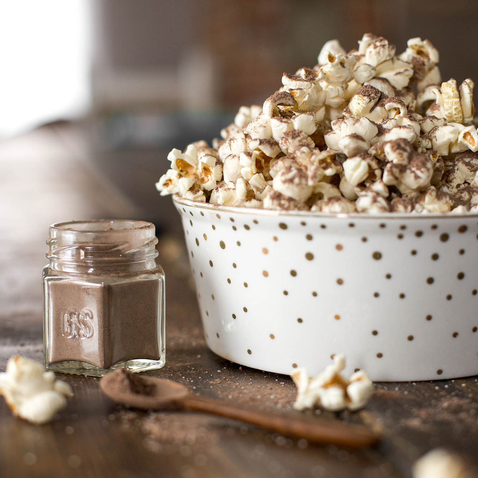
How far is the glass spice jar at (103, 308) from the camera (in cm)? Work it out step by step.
Edge pixels: (99, 219), (99, 377)
Actual span across the view ≈ 5.5 cm
Apparent span = 377 − 219 = 158 px
Focal length ≈ 1660 px
Distance = focal length × actual span ÷ apparent span = 1660 × 5.5 ÷ 158 = 57.8 cm
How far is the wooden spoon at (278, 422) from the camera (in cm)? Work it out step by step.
Edge pixels: (99, 381), (373, 443)
Actual span across the view ≈ 9.0 cm
Apparent span = √((373 − 99)² + (443 − 381)²) = 281 px
Distance = focal length × actual span ÷ apparent span = 1660 × 9.0 ÷ 281 = 53.2 cm
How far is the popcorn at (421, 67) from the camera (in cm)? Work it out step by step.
Edge pixels: (411, 38), (431, 85)
Actual span across the view ≈ 1.9 cm
Apparent span = √((431 − 411)² + (85 − 38)²) = 51 px
Distance = focal length × actual span ÷ apparent span = 1660 × 1.9 ÷ 51 = 61.8 cm
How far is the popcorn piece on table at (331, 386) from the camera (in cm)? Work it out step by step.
Edge pixels: (294, 382), (372, 382)
Actual span across the view ≈ 2.5 cm
Apparent span = 372 − 294 = 78 px
Distance = focal length × actual span ÷ apparent span = 1660 × 2.5 ÷ 78 = 53.2 cm
